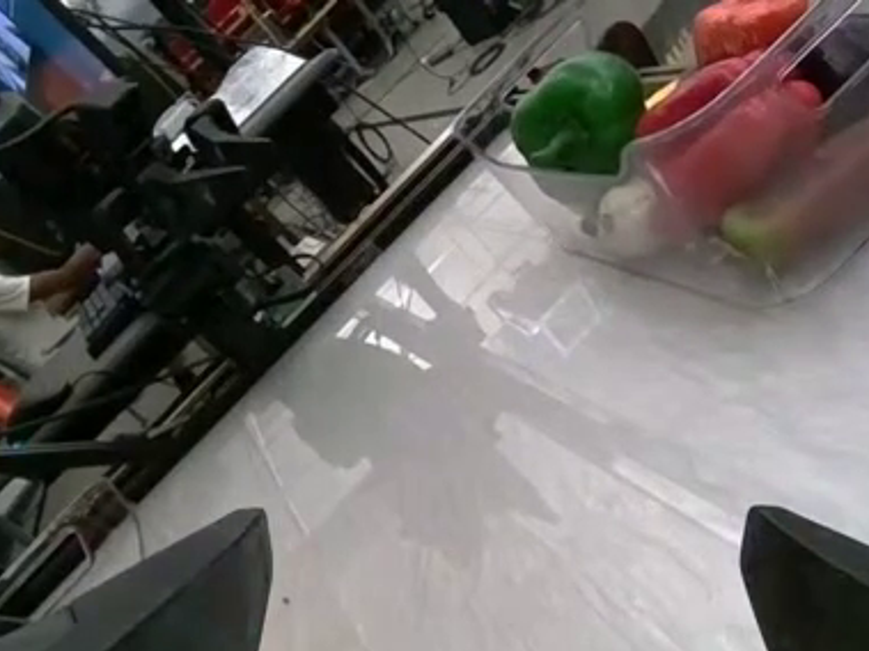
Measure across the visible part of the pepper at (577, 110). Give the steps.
Actual span ≈ 6.0 cm
Endpoints: (577, 58), (577, 170)
Span in the image = 170 - 58 = 112 px
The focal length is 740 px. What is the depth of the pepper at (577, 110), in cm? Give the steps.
Depth = focal length × actual span / span in the image = 740 × 6.0 / 112 = 39.6 cm
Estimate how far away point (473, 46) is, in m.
3.472
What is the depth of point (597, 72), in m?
0.407
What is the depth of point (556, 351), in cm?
44.1
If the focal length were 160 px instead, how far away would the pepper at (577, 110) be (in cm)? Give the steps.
Depth = focal length × actual span / span in the image = 160 × 6.0 / 112 = 8.6 cm
